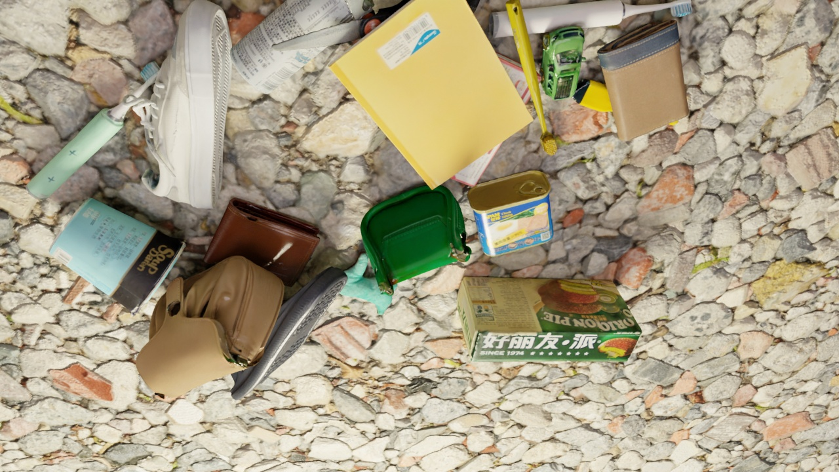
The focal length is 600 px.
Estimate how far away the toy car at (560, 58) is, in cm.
66.1
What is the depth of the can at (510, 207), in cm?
77.6
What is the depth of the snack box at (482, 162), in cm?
70.3
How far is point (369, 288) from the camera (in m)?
0.821
